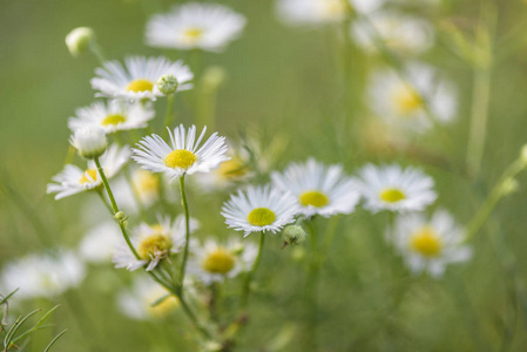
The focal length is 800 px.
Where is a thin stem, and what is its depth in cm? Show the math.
Position in the image: (251, 273)
Edges: (242, 309), (263, 232)
Size in pixels = √((263 − 242)² + (309 − 232)²) = 80 px
Actual size ≈ 1.7 cm
Depth = focal length × actual size / size in pixels = 800 × 1.7 / 80 = 17.0 cm
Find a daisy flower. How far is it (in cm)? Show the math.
Position in the image: (139, 78)
Edges: (92, 82), (190, 72)
Size in pixels = √((190 − 92)² + (82 − 72)²) = 99 px
Actual size ≈ 2.2 cm
Depth = focal length × actual size / size in pixels = 800 × 2.2 / 99 = 17.8 cm
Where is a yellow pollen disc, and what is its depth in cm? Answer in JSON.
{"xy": [180, 158], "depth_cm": 15.3}
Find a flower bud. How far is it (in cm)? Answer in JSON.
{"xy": [89, 141], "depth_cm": 14.9}
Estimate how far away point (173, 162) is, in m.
0.15
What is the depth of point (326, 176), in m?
0.18
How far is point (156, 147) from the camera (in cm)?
15.3
